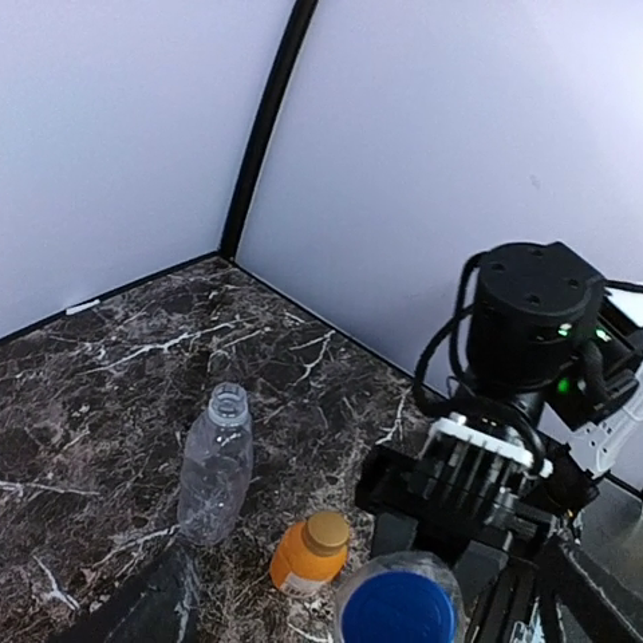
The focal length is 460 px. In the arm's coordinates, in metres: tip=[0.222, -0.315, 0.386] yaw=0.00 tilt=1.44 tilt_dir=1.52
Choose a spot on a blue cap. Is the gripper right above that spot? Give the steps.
Blue cap: pixel (398, 608)
Spot straight below the gripper: (337, 605)
Error right in the picture ≈ 0.015 m
Error up in the picture ≈ -0.001 m
Picture right, in the arm's axes = (cos(yaw), sin(yaw)) = (cos(0.00), sin(0.00)) = (1.000, 0.000)
Picture up, in the arm's axes = (-sin(yaw), cos(yaw)) = (0.000, 1.000)
Move = error right · picture right + error up · picture up = 0.015 · (1.000, 0.000) + (-0.001) · (0.000, 1.000) = (0.015, -0.001) m
New position = tip + move = (0.222, -0.315) + (0.015, -0.001) = (0.237, -0.316) m
Distance to move = √(0.015² + (-0.001)²) = 0.015 m
Lined up (within 0.02 m)? 0.015 < 0.02, so yes
